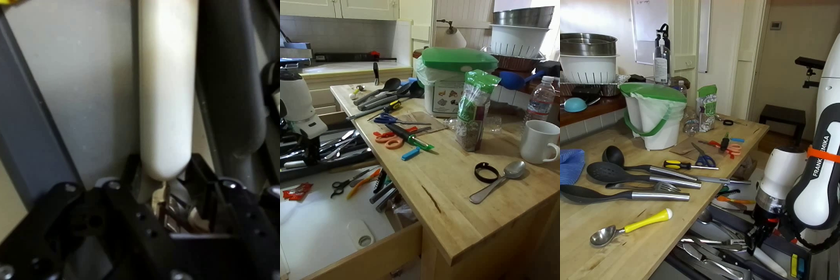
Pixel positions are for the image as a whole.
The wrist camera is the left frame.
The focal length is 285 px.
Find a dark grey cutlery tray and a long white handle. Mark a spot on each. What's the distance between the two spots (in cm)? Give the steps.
Dark grey cutlery tray: pixel (14, 97), depth: about 12.9 cm
Long white handle: pixel (167, 89), depth: about 14.0 cm
Gap in the image plane: about 7.2 cm
Depth gap = 14.0 - 12.9 = 1.1 cm
Straight-line distance = sqrt(gap in the image plane^2 + depth gap^2) = sqrt(7.2^2 + 1.1^2) = 7.3 cm
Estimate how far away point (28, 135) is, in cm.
13.2
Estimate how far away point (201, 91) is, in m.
0.163
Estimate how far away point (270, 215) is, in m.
0.097
